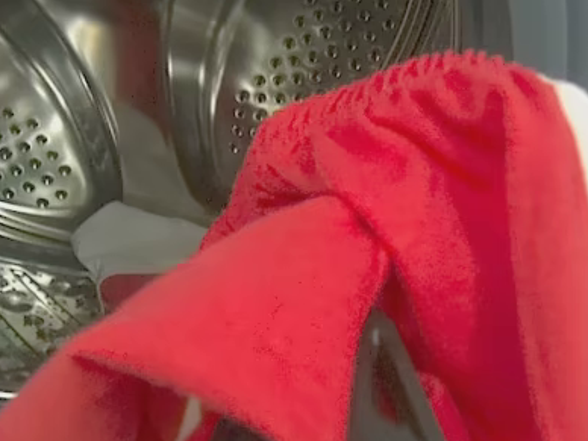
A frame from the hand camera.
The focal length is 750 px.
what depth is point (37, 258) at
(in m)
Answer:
0.569
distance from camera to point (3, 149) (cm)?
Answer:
56.4
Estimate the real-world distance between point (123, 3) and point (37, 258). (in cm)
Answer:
20.4
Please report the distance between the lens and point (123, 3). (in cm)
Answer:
52.6
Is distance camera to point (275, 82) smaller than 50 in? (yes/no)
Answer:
yes
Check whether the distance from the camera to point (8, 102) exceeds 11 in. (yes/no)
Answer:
yes
